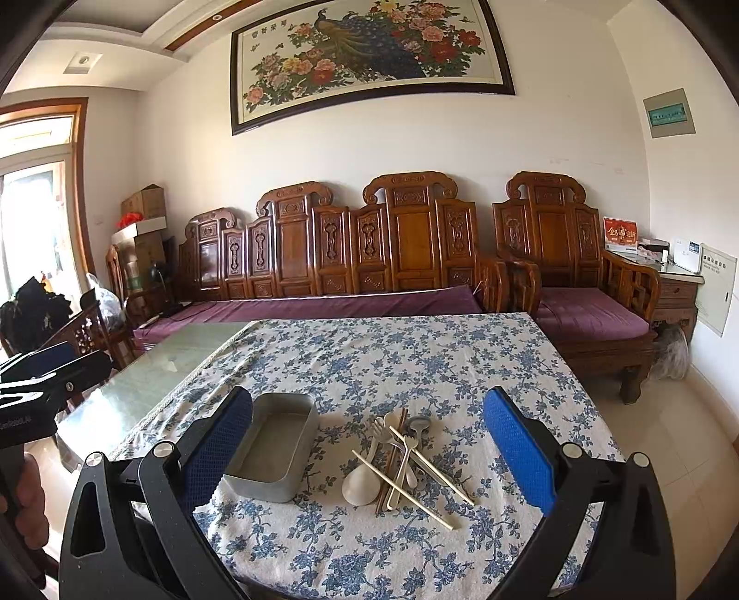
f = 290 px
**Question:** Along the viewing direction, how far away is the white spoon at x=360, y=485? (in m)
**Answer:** 0.34

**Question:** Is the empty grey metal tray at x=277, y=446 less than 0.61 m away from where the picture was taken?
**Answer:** yes

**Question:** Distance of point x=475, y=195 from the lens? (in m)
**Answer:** 1.42

